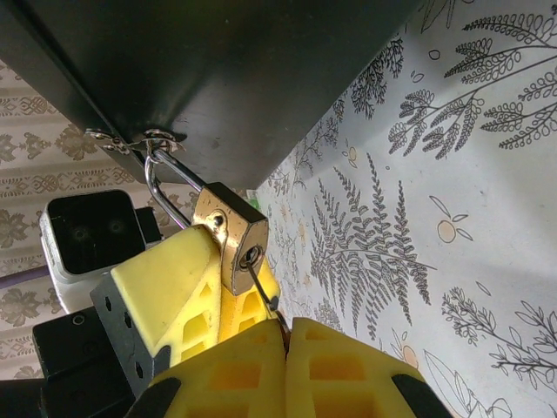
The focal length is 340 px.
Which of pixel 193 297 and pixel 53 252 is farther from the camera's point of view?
pixel 53 252

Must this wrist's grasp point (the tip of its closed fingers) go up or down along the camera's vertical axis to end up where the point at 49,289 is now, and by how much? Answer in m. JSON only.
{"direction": "down", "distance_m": 0.111}

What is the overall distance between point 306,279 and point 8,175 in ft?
1.96

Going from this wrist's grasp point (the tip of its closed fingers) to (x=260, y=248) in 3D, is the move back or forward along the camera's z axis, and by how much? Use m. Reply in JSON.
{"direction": "forward", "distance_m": 0.019}

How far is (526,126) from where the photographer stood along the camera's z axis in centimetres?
8.2

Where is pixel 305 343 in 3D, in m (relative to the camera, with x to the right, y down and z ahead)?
(0.006, 0.030, 0.076)

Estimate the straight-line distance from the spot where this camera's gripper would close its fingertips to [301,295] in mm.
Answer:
235

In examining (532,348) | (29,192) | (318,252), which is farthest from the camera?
(29,192)

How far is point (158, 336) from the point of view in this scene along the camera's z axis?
103 millimetres

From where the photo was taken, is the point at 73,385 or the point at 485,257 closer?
the point at 485,257

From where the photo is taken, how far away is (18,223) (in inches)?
23.52

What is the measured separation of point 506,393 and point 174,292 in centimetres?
10.4

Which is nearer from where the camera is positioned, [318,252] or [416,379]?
[416,379]

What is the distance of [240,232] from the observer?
10.3 cm

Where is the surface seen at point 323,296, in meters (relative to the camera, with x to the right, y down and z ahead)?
(0.032, 0.067, 0.259)

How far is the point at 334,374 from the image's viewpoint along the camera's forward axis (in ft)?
0.23

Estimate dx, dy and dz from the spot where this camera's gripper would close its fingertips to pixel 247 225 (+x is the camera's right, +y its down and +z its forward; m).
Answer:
(-0.011, -0.030, 0.008)

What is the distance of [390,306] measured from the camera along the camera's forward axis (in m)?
0.16

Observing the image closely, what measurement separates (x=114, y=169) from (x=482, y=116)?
65.6 cm

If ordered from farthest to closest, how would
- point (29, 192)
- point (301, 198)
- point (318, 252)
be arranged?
point (29, 192)
point (301, 198)
point (318, 252)

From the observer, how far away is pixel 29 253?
60.0cm

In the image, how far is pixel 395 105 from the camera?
0.13 metres

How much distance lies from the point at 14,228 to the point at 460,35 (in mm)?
729

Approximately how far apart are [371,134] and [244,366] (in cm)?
11.9

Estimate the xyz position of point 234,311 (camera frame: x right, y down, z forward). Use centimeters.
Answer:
(-1.7, 3.6, 12.1)

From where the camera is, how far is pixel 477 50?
0.304 ft

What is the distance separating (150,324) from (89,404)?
56mm
